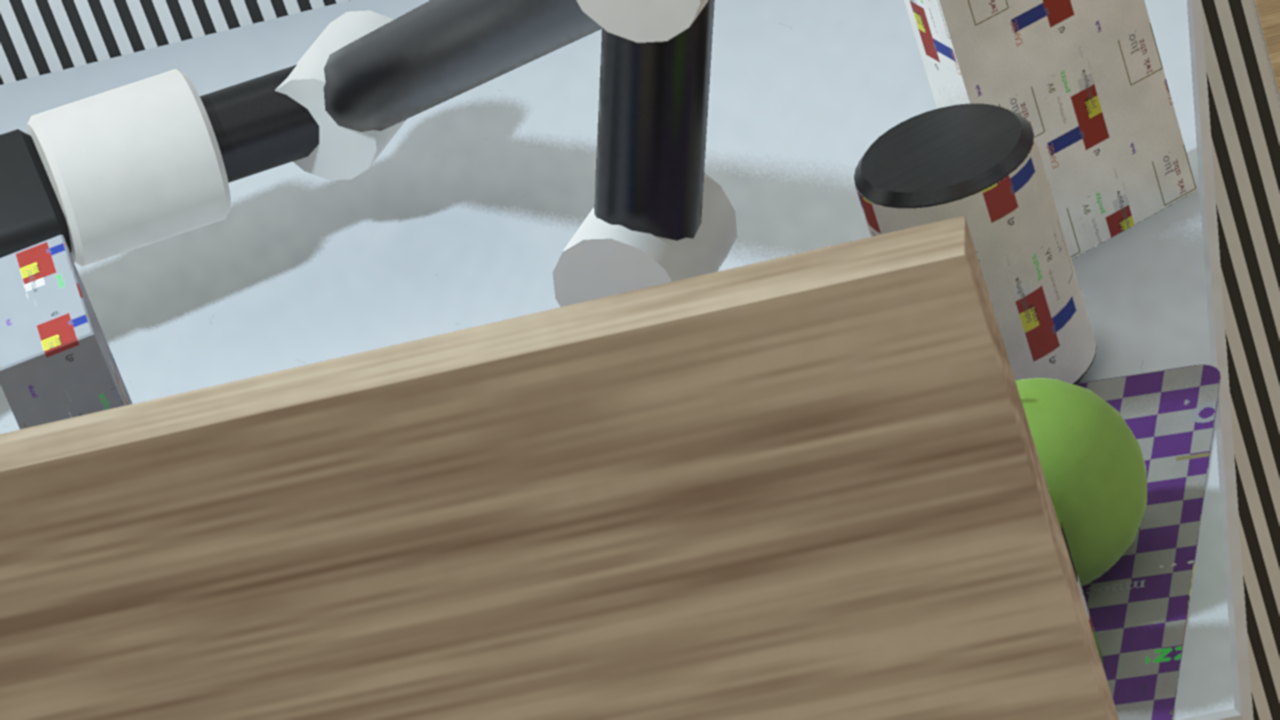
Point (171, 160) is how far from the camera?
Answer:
7.2 feet
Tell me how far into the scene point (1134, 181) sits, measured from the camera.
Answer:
6.7 feet
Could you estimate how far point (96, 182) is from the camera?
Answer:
7.1 feet
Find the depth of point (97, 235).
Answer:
7.2 feet
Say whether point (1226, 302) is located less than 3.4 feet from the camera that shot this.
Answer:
No
